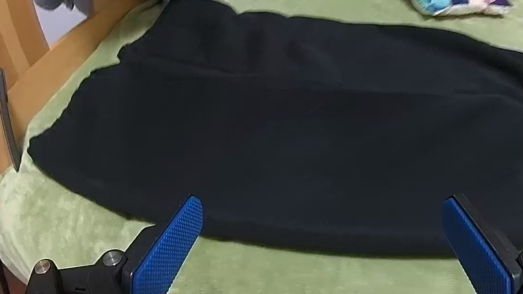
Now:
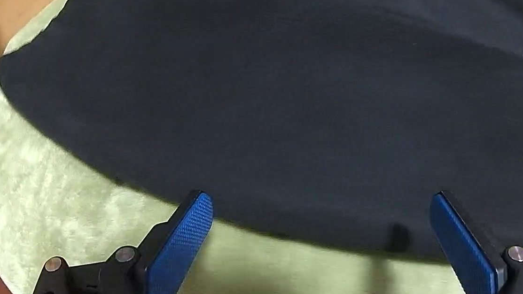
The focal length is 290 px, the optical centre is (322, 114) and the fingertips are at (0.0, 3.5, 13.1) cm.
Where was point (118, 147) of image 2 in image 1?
[127, 195]
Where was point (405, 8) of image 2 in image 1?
[320, 76]
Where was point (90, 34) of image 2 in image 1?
[95, 121]
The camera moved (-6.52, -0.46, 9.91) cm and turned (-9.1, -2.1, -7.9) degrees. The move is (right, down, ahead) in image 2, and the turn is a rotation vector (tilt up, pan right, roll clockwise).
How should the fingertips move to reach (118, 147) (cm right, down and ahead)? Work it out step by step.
Match in image 1: (127, 195)
Lens distortion: too large to triangulate
Estimated depth ≈ 14.6 cm
Right of the camera ≈ -12.6 cm
Down from the camera ≈ 2.0 cm
From the fingertips = (right, down, depth) − fingertips = (-12.6, 2.0, 14.6) − (0.0, 3.5, 13.1) = (-12.6, -1.5, 1.5) cm
Is that point where the fingertips would close? no
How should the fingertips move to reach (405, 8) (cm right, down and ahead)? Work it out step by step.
Match in image 1: (320, 76)
Lens distortion: too large to triangulate
Estimated depth ≈ 29.2 cm
Right of the camera ≈ 9.0 cm
Down from the camera ≈ -11.6 cm
From the fingertips = (right, down, depth) − fingertips = (9.0, -11.6, 29.2) − (0.0, 3.5, 13.1) = (9.0, -15.1, 16.1) cm
Is that point where the fingertips would close? no
